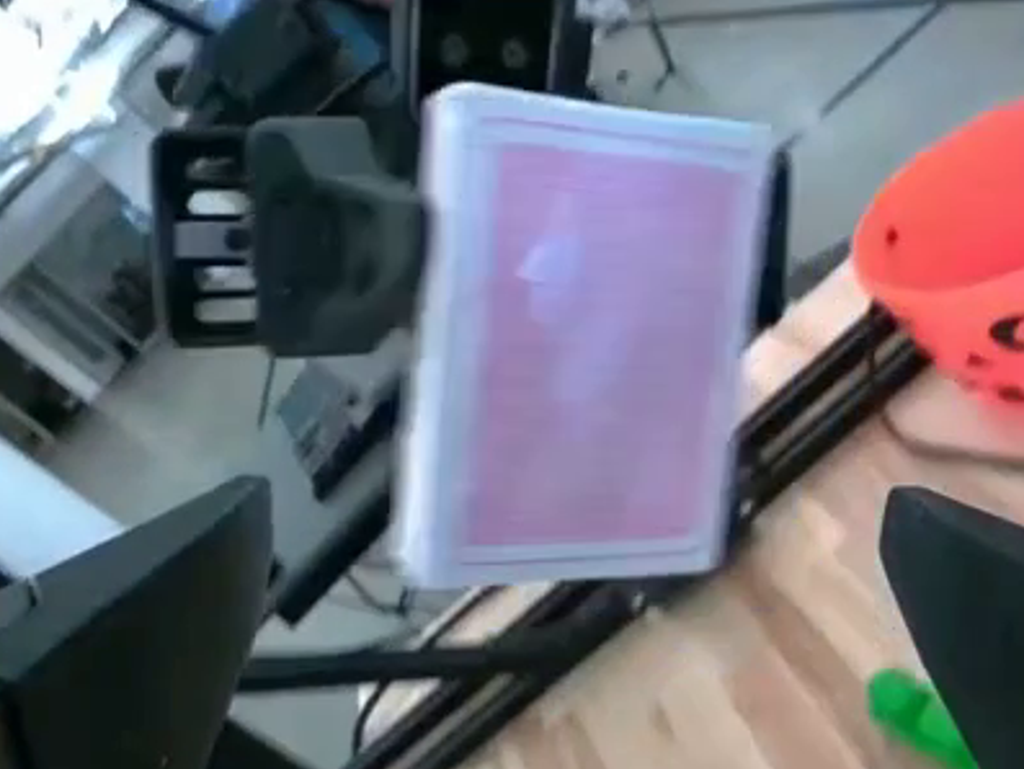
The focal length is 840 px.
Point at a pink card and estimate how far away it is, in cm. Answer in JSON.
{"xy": [597, 202], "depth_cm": 14.8}
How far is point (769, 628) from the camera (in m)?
0.56
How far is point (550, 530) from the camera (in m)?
0.16
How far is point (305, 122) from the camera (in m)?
0.20
